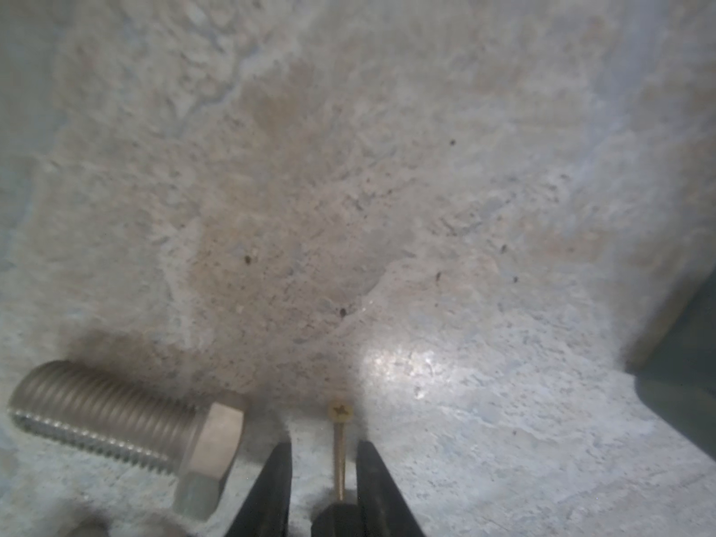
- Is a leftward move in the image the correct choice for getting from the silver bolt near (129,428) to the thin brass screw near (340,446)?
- No
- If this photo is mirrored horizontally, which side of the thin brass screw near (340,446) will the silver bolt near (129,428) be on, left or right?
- Right
